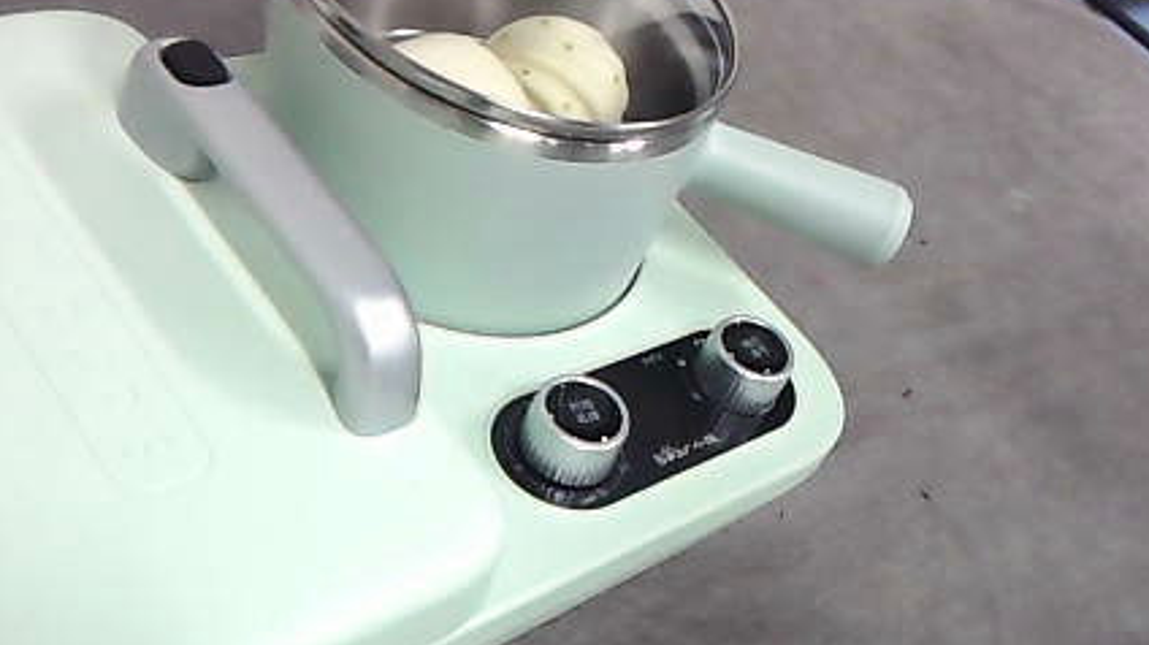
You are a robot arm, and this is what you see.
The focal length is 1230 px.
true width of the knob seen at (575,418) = 3.5 centimetres
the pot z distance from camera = 38.3 centimetres
